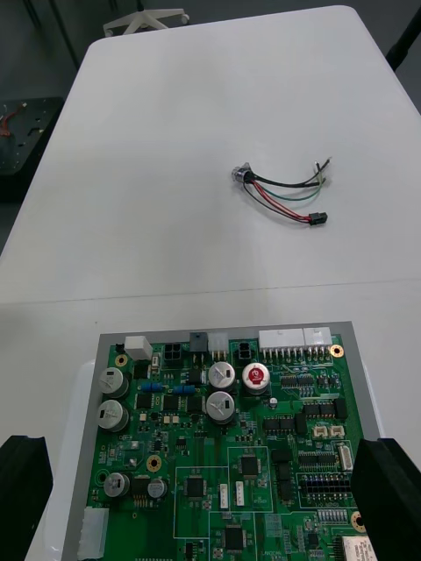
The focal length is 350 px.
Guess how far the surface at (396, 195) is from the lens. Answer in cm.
That's 50.7 cm.
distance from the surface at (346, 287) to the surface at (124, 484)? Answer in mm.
My estimate is 331 mm.
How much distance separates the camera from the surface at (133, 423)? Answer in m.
The camera is 0.236 m from the surface at (133, 423).
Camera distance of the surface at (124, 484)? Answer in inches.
Depth: 8.3 in.
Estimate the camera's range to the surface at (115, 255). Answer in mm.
The camera is 499 mm from the surface at (115, 255).
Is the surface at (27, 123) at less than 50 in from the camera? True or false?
False.
